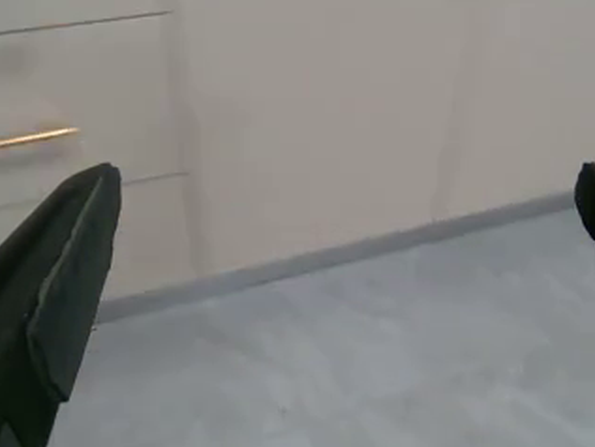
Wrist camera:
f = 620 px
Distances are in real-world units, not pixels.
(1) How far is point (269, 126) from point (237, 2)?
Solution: approx. 0.190 meters
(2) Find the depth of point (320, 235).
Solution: approx. 1.040 meters
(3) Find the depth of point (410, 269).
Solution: approx. 1.105 meters
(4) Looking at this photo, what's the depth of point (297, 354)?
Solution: approx. 0.995 meters
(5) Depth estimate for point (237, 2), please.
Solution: approx. 0.699 meters
